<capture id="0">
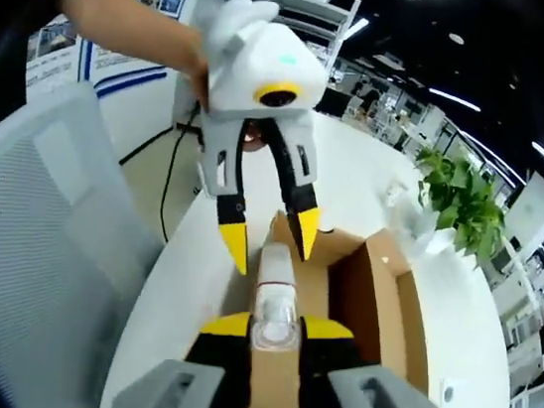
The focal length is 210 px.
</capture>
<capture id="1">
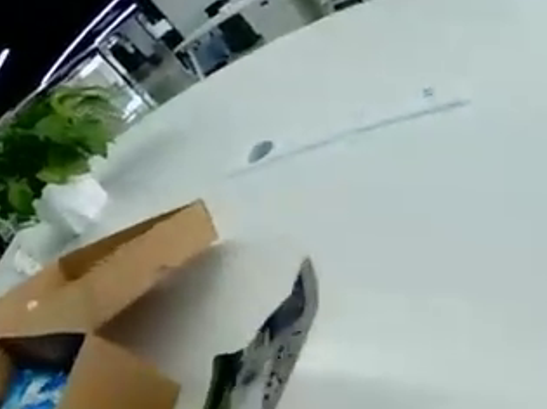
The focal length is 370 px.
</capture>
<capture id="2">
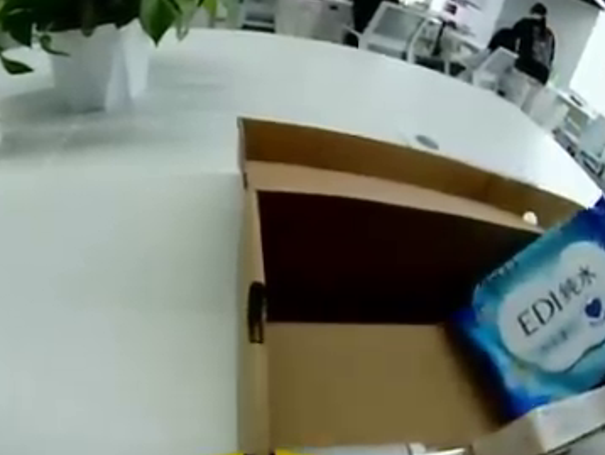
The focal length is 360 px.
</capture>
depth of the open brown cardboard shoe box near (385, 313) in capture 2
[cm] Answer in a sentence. The z-distance from the camera to the open brown cardboard shoe box near (385, 313) in capture 2 is 25.5 cm.
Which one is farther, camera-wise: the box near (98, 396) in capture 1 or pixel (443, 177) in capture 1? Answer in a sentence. For the box near (98, 396) in capture 1 versus pixel (443, 177) in capture 1, the deeper object is pixel (443, 177) in capture 1.
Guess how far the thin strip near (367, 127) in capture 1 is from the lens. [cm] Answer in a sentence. Along the camera's viewing axis, the thin strip near (367, 127) in capture 1 is 36.7 cm out.
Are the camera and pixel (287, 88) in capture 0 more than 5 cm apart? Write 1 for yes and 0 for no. 1
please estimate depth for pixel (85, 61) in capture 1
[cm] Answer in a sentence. The range from the camera to pixel (85, 61) in capture 1 is 565.9 cm.
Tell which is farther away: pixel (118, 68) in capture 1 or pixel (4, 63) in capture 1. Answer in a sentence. Comparing pixel (118, 68) in capture 1 with pixel (4, 63) in capture 1, the object at greater depth is pixel (118, 68) in capture 1.
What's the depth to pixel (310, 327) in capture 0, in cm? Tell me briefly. Pixel (310, 327) in capture 0 is at a depth of 9.4 cm.
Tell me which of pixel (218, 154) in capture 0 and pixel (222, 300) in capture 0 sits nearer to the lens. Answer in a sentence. Pixel (218, 154) in capture 0 and pixel (222, 300) in capture 0 differ in depth, and the closer of them is pixel (218, 154) in capture 0.
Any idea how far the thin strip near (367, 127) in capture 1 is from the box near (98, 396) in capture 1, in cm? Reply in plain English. Straight-line distance, the thin strip near (367, 127) in capture 1 to the box near (98, 396) in capture 1: 33.9 cm.
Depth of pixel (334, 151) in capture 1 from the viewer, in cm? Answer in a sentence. The estimated depth of pixel (334, 151) in capture 1 from the camera is 36.5 cm.
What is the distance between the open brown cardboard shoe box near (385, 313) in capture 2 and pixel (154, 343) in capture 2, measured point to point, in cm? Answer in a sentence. As the crow flies, the open brown cardboard shoe box near (385, 313) in capture 2 to pixel (154, 343) in capture 2 is 16.4 cm.
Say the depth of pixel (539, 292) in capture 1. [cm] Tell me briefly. Pixel (539, 292) in capture 1 sits 15.9 cm from the camera.
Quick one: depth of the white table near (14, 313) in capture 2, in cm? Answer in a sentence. The range from the camera to the white table near (14, 313) in capture 2 is 19.3 cm.
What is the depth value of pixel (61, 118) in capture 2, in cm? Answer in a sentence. Pixel (61, 118) in capture 2 has a depth from the camera of 40.4 cm.
